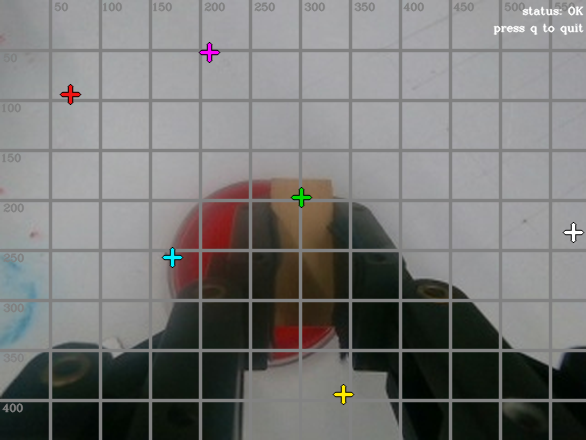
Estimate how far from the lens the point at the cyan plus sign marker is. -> The camera sees the point at the cyan plus sign marker at a depth of 7.0 inches.
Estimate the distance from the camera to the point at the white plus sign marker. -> The scene depth at the point at the white plus sign marker is 8.2 inches.
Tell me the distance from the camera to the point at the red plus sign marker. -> The picture puts the point at the red plus sign marker at a depth of 7.9 inches.
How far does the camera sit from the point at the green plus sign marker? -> The range from the camera to the point at the green plus sign marker is 3.8 inches.
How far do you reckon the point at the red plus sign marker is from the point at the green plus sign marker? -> The direct distance between the point at the red plus sign marker and the point at the green plus sign marker works out to 6.6 inches.
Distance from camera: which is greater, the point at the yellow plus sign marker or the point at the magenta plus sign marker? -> In this photo, of the point at the yellow plus sign marker and the point at the magenta plus sign marker, the more distant one is the point at the magenta plus sign marker.
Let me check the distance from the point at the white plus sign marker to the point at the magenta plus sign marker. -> The 3D distance between the point at the white plus sign marker and the point at the magenta plus sign marker comes to 8.3 inches.
